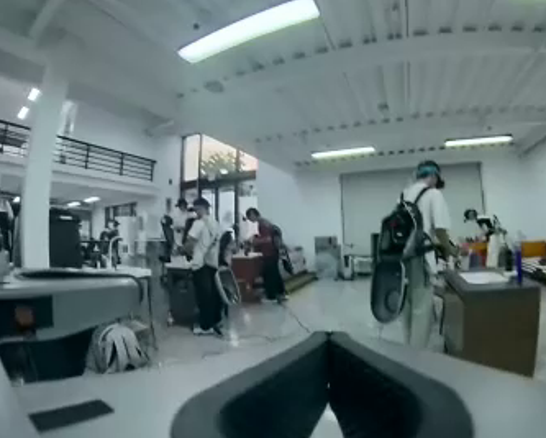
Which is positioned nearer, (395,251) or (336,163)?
(395,251)

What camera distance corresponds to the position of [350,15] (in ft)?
5.410

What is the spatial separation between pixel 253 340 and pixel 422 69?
11.599 ft

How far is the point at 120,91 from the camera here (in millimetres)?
2432

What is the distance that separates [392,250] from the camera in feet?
5.237

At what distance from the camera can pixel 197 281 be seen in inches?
109.06

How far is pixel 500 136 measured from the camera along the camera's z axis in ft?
9.259

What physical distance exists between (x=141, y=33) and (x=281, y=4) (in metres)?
1.441

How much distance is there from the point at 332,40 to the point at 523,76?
2.483 meters

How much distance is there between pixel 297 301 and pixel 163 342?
214.8 centimetres

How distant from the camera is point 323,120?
3.793 m

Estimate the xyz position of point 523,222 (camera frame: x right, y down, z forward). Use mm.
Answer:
(5087, 118, 3474)

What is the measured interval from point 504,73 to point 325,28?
2246 millimetres

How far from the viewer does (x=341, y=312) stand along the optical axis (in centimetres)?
316.7

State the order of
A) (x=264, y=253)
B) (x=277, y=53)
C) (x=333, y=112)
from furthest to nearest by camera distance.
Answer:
(x=264, y=253) → (x=333, y=112) → (x=277, y=53)

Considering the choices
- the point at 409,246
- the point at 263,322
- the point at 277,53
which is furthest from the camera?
the point at 263,322

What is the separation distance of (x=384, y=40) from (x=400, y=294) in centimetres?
227.2

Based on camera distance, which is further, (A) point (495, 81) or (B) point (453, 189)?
(B) point (453, 189)

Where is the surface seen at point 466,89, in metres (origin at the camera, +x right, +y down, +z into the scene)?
(2.477, -1.745, 2.378)

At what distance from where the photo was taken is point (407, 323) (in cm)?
157.6

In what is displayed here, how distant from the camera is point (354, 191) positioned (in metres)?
5.012

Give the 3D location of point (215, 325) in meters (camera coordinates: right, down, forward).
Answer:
(-0.694, 1.229, 2.816)

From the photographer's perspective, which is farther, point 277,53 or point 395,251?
point 277,53
